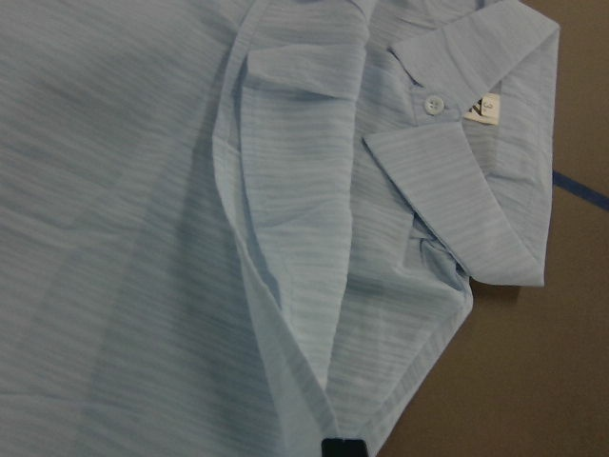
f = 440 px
camera range to pixel (245, 307): 0.204m
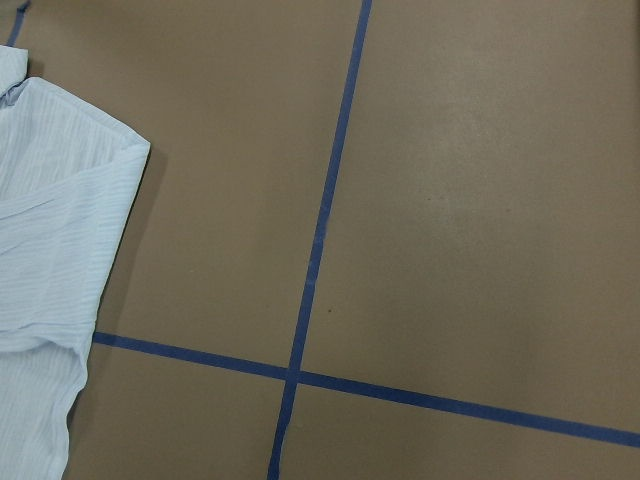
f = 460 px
camera range to pixel (61, 446): 0.386m
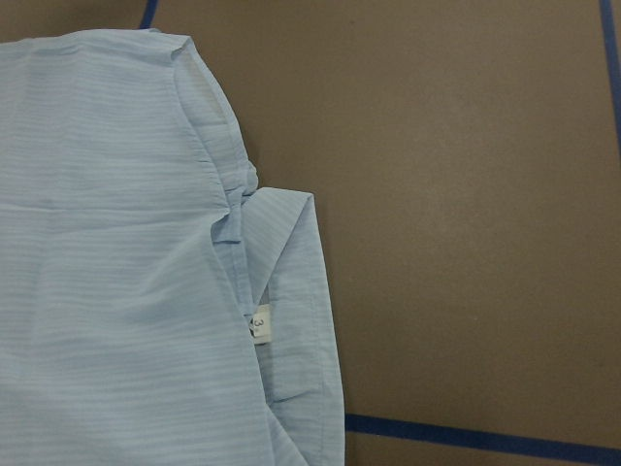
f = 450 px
camera range to pixel (241, 318): 0.297m
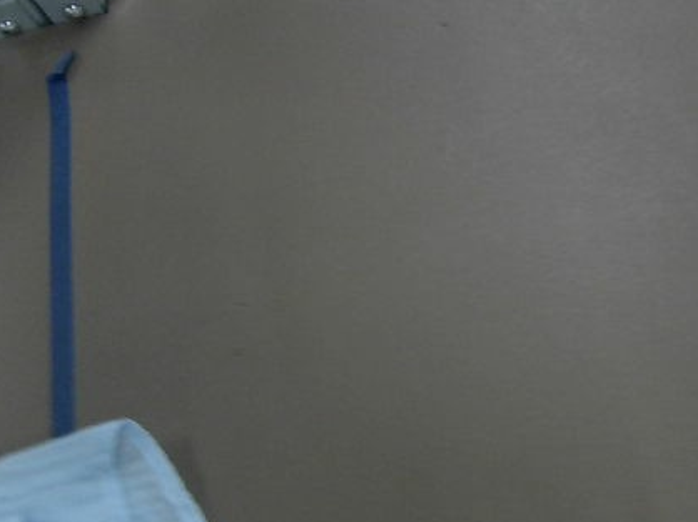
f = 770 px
camera range to pixel (354, 297): 0.317m
